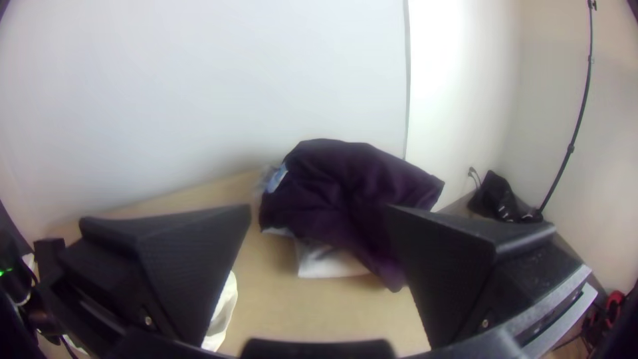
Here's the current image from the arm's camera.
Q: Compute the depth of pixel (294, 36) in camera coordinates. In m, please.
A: It's roughly 0.543 m from the lens.
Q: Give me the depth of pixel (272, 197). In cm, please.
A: 34.2 cm, roughly.
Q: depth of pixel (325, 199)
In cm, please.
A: Maybe 30.5 cm.
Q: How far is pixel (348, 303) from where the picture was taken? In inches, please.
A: It's roughly 10.1 in from the lens.
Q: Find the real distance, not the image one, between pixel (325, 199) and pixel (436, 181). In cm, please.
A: They're about 16.1 cm apart.
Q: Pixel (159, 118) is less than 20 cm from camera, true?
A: No
